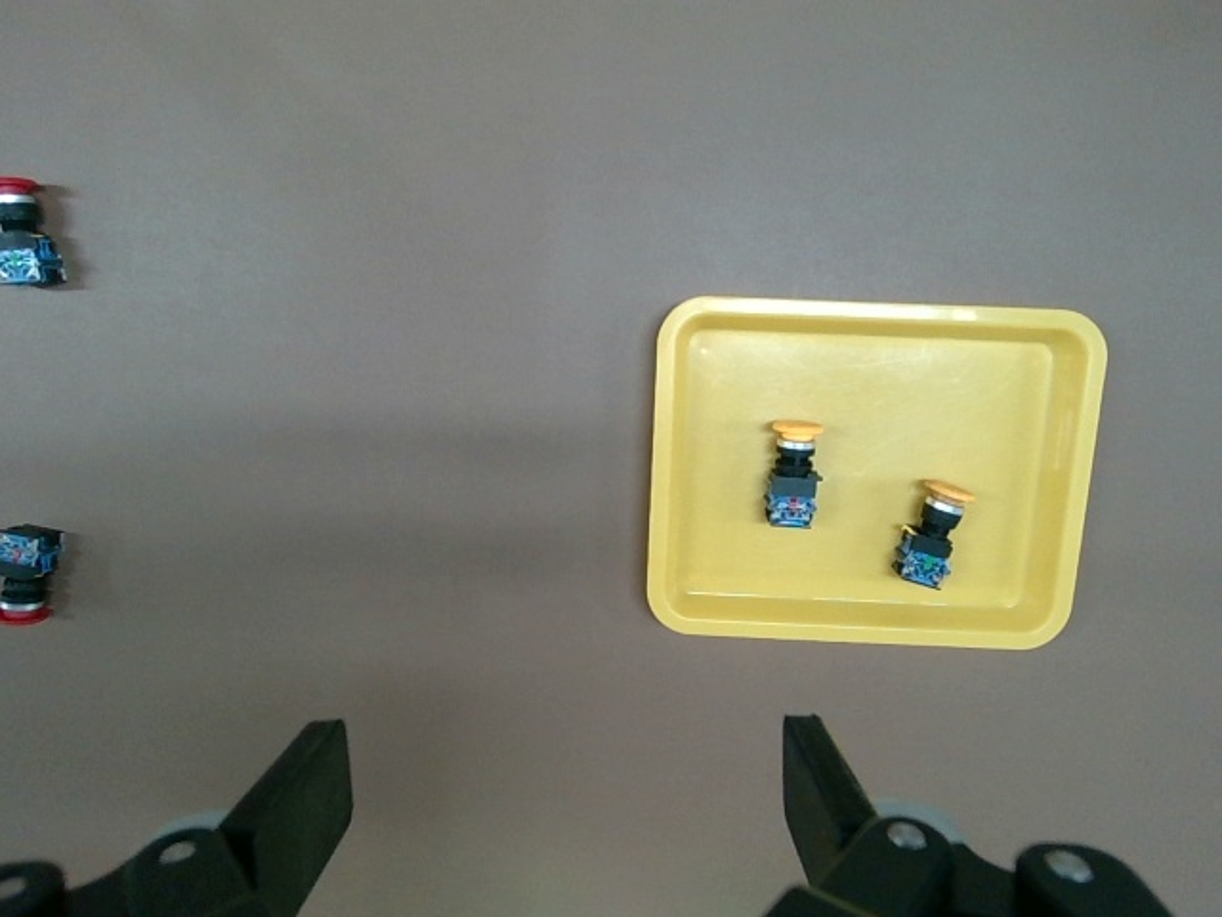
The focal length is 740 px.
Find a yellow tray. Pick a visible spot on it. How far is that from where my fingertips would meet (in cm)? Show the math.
Where the fingertips would meet: at (566, 730), depth ≈ 16.4 cm
Yellow tray: at (969, 396), depth ≈ 57.9 cm
Ahead = object depth - fingertip depth = 57.9 - 16.4 = 41.5 cm
Right of the fingertips ≈ 28.9 cm
Down from the fingertips ≈ -11.1 cm
Straight-line distance = sqrt(ahead^2 + right^2 + down^2) = sqrt(41.5^2 + 28.9^2 + (-11.1)^2) = 51.8 cm
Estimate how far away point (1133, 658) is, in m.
0.605
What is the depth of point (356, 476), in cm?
60.8
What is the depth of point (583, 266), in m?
0.573
